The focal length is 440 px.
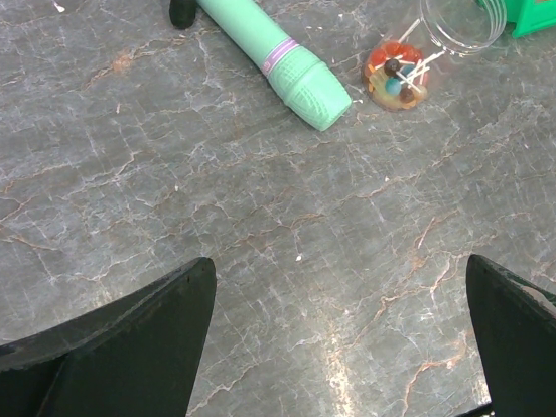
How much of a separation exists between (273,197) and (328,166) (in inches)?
2.19

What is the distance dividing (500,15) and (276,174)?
0.205 meters

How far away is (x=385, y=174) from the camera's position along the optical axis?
0.377m

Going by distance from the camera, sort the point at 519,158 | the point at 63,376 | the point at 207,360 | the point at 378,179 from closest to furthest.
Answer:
the point at 63,376 → the point at 207,360 → the point at 378,179 → the point at 519,158

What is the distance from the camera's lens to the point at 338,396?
0.333 meters

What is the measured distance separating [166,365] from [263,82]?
29.5 cm

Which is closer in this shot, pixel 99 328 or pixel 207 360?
pixel 99 328

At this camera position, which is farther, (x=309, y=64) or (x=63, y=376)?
(x=309, y=64)

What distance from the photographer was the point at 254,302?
0.334 meters

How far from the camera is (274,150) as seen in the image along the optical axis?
0.360 m

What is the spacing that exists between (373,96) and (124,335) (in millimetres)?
336

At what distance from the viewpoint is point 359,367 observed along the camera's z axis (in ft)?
1.117

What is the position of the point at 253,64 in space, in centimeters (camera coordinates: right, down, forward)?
(-1.9, -12.0, 37.0)

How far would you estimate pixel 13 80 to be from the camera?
1.087ft

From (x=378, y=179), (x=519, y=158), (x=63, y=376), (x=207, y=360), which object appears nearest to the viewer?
(x=63, y=376)

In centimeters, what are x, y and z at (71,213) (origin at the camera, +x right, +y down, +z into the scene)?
(-14.0, 0.3, 32.2)

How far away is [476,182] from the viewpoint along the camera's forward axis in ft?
1.299

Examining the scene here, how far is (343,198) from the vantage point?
0.365 meters

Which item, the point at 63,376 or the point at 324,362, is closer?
the point at 63,376

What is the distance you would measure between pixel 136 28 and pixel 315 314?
26.2 cm

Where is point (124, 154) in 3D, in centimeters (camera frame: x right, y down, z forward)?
(-11.0, -3.9, 33.6)

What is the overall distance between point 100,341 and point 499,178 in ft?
1.335

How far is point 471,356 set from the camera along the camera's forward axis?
1.186ft
